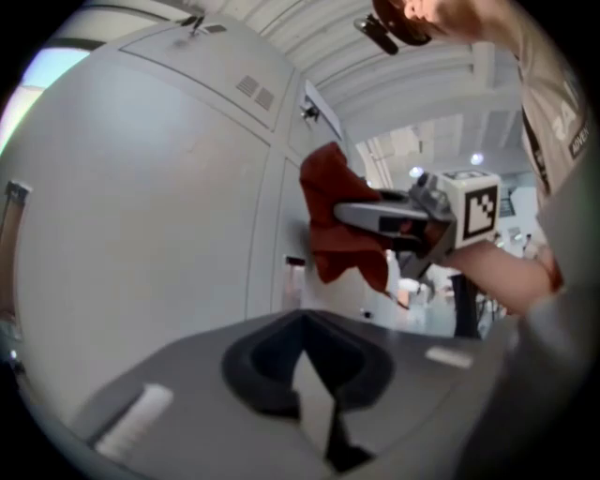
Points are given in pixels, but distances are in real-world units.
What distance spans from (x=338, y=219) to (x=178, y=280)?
16.7cm

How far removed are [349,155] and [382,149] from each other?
206.96 inches

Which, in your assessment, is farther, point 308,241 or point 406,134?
point 406,134

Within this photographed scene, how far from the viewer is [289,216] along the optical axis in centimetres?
19.0

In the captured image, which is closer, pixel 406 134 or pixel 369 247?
pixel 369 247

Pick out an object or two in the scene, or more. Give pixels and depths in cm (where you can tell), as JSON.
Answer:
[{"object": "grey locker fronts", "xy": [142, 234]}, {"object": "cloth", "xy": [332, 221], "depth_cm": 16.2}]

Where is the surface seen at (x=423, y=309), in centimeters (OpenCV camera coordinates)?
(290.3, 165.2, 254.6)

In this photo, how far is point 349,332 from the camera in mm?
68

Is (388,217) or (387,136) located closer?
(388,217)

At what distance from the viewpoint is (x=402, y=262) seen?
165mm

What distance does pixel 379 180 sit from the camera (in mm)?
4835

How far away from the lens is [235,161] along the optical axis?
134 millimetres

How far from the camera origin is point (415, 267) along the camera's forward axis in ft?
0.50

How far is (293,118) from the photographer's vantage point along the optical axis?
0.757 feet

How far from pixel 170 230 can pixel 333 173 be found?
0.493 feet

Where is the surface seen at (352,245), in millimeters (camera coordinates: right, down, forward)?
(56, 5, 148)

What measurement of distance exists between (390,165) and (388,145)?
93.7 cm

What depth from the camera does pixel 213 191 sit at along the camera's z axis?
115mm
